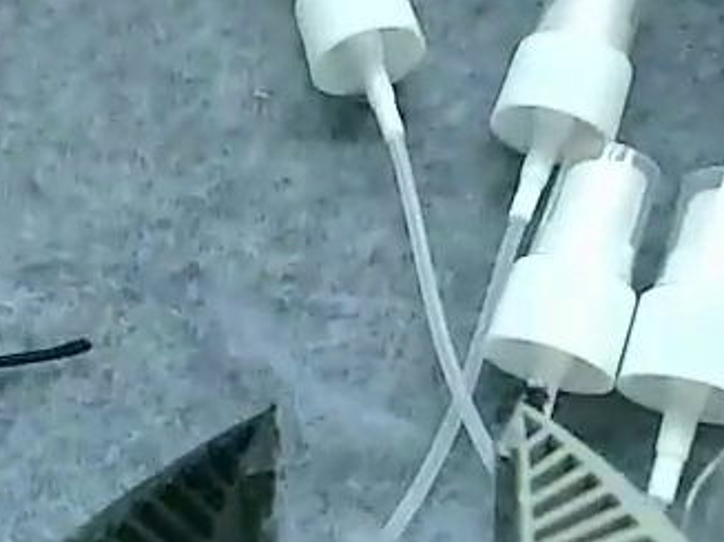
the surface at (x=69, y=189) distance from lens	20.5 centimetres
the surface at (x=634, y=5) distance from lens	19.0 centimetres
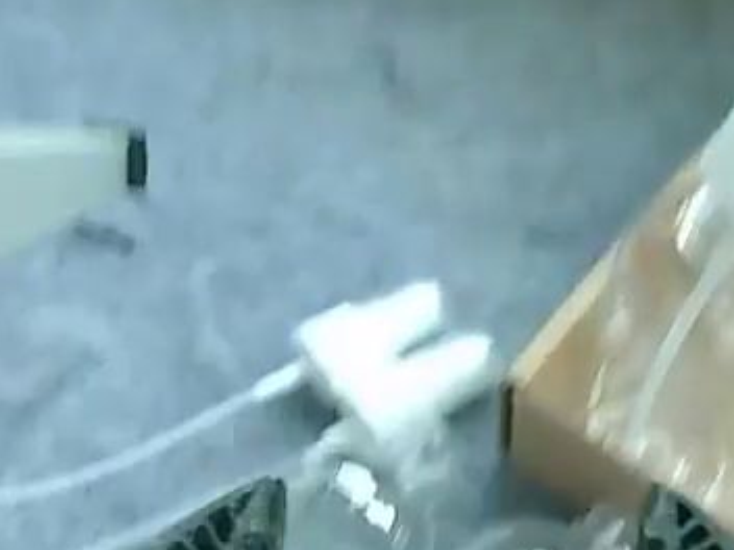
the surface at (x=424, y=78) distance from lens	34.2 centimetres
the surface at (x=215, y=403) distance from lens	25.6 centimetres
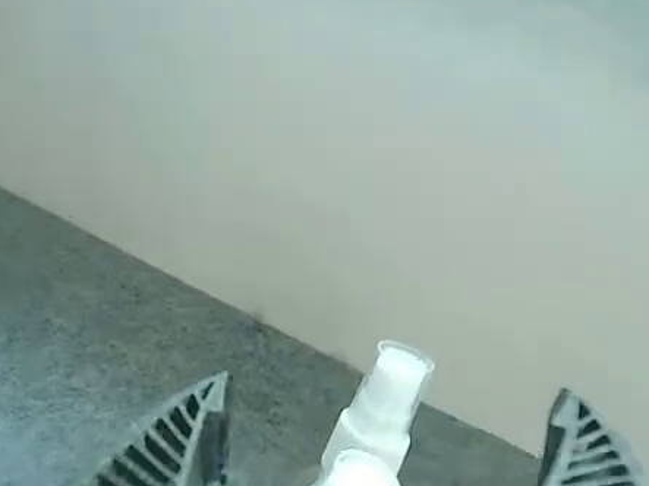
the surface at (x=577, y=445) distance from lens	10.6 centimetres
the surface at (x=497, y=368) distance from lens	36.8 centimetres
